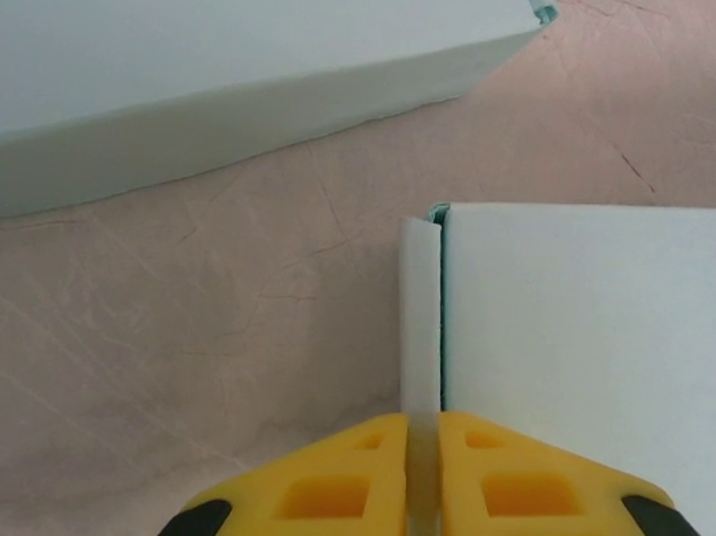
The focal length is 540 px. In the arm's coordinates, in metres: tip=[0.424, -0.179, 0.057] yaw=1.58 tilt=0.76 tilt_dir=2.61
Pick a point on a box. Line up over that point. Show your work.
Box: pixel (675, 346)
Where the gripper would land: (351, 415)
Offset right in the image: about 0.050 m
Offset up in the image: about 0.017 m
Image right, in the arm's axes = (cos(yaw), sin(yaw)) = (cos(1.58), sin(1.58)) = (-0.009, 1.000)
Image up, in the arm's axes = (-sin(yaw), cos(yaw)) = (-1.000, -0.009)
Move = offset right * image right + offset up * image up = 0.050 * (-0.009, 1.000) + 0.017 * (-1.000, -0.009) = (-0.017, 0.050) m
New position = tip + move = (0.424, -0.179) + (-0.017, 0.050) = (0.407, -0.129) m
Length of the move = sqrt((-0.017)^2 + 0.050^2) = 0.053 m
Lined up already (within 0.02 m)? 0.053 >= 0.02, so no
